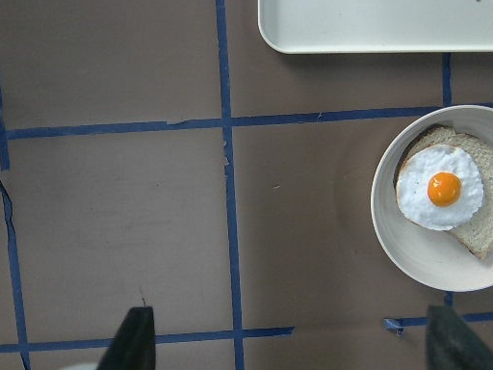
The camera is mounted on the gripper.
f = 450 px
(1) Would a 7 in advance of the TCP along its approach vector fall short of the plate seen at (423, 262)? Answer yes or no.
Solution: yes
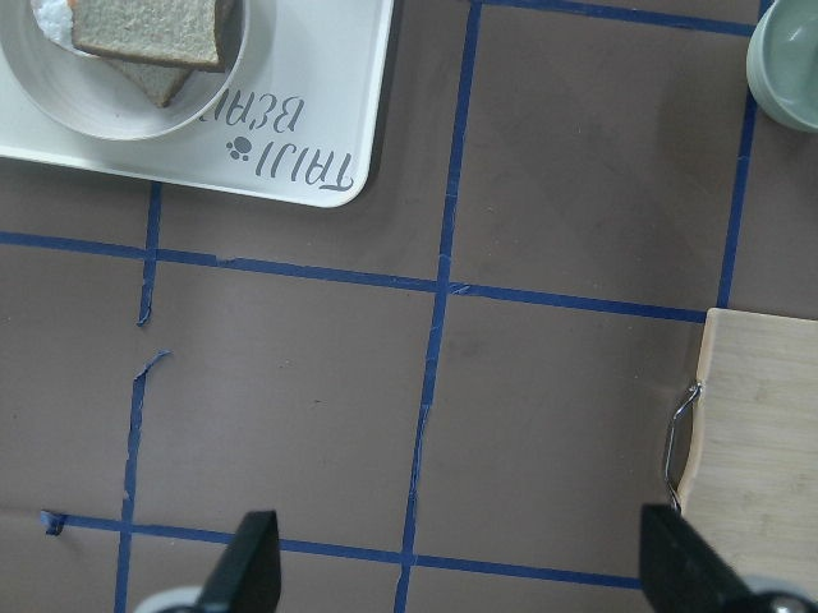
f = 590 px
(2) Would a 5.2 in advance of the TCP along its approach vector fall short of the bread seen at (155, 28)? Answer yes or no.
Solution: yes
